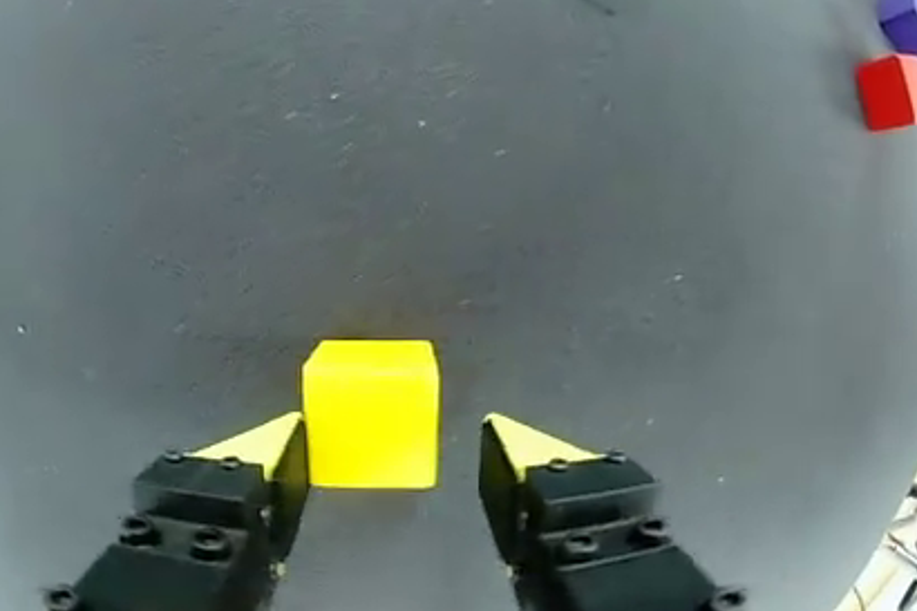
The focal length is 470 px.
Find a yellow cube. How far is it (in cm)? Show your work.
Location: (367, 390)
Edges: (305, 414), (437, 414)
Size in the image = 437 - 305 = 132 px
Actual size ≈ 2.9 cm
Distance = focal length × actual size / size in the image = 470 × 2.9 / 132 = 10.3 cm
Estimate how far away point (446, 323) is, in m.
0.127
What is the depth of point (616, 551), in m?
0.055
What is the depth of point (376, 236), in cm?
12.7
